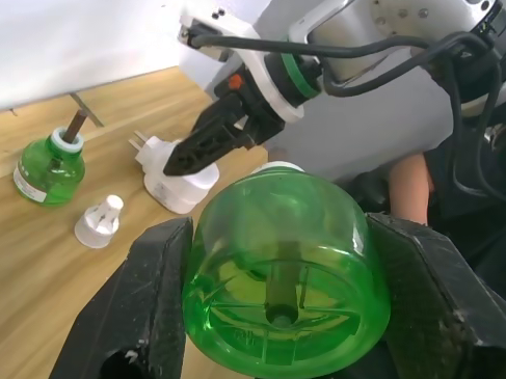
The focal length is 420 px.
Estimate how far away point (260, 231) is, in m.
0.083
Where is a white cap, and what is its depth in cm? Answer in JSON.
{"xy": [98, 223], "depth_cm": 30.0}
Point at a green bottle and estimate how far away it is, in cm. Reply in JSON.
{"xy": [285, 294], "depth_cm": 8.2}
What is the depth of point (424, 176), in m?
0.824
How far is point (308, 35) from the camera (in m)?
0.277
